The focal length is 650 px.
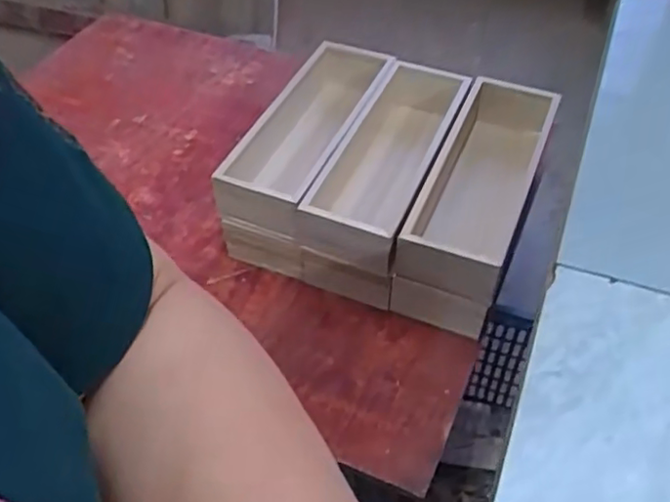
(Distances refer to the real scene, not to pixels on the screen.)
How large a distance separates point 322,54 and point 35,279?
2.205 feet

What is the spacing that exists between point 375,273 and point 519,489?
349mm

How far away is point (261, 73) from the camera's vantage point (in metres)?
1.043

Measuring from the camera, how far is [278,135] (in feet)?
2.573

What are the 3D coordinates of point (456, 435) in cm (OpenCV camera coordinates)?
(20.0, 30.2, 106.7)

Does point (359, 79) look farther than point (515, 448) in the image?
Yes

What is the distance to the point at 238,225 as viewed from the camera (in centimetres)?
72.6

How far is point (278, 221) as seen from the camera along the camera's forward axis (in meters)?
0.680

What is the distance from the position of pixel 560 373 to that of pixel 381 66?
1.692ft

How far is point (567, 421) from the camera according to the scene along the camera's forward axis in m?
0.376

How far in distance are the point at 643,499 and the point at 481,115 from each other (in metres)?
0.553

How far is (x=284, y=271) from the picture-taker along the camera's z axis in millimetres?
747

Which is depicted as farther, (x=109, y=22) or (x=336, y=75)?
(x=109, y=22)

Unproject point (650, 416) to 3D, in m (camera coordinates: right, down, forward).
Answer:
(0.185, 0.097, 0.380)

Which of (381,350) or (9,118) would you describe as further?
(381,350)

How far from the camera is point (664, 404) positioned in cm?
38.2

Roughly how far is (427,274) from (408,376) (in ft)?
0.350

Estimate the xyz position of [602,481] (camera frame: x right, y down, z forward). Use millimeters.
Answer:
(144, 124, 350)

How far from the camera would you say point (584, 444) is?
0.364 meters

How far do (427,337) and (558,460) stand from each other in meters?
0.336

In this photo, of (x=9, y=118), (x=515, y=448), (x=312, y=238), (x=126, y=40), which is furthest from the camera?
(x=126, y=40)

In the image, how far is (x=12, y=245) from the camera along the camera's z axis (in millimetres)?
194

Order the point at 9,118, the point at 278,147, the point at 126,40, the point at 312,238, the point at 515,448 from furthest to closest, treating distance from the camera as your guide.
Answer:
the point at 126,40
the point at 278,147
the point at 312,238
the point at 515,448
the point at 9,118
